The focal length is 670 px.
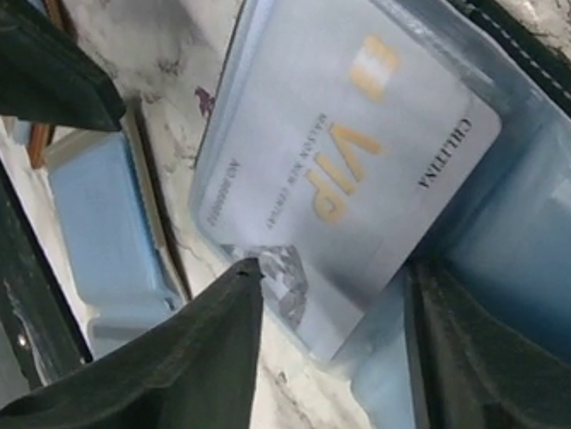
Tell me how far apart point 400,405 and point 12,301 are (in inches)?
15.49

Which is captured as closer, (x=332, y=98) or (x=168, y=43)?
(x=332, y=98)

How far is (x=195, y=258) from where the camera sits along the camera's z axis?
0.25 meters

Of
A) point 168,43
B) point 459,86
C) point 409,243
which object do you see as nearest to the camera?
point 459,86

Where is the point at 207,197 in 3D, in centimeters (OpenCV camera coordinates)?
(-2.0, -0.5, 18.4)

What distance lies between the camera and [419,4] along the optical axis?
122mm

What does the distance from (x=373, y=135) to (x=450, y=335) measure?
0.05 m

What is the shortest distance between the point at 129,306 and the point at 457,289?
19.4 centimetres

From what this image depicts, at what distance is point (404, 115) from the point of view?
124 mm

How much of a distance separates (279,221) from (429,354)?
6.6 centimetres

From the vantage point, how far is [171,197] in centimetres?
25.4

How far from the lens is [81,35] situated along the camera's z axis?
0.29 meters

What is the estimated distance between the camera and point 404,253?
0.14 meters

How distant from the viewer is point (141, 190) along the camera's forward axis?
25.6 centimetres

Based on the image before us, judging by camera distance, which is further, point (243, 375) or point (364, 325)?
point (364, 325)

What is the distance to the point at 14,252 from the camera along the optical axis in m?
0.47

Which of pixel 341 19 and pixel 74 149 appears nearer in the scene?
pixel 341 19

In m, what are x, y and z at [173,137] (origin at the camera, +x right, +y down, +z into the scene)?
(-0.039, -0.027, 0.242)

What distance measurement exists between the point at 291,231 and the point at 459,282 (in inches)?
1.78

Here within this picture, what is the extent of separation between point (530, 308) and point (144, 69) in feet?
0.58

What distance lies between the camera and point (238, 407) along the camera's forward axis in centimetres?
11.7

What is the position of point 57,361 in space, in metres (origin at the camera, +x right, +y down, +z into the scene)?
(-0.141, 0.091, 0.440)

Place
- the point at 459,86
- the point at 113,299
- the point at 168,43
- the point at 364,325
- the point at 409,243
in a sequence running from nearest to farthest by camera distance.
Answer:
the point at 459,86 → the point at 409,243 → the point at 364,325 → the point at 168,43 → the point at 113,299
